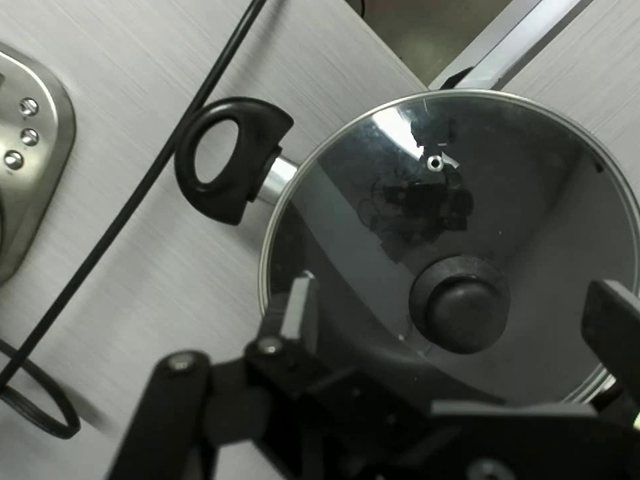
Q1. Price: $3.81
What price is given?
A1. The price given is $3.81.

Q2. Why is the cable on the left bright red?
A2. It isn't red; it's black.

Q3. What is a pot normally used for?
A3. It is normally used for cooking food.

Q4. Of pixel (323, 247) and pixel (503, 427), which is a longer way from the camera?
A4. pixel (323, 247)

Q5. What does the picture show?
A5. A robot gripper is above a pot with a glass lid on a light grey surface, with a black cable and part of a metal device to the left.

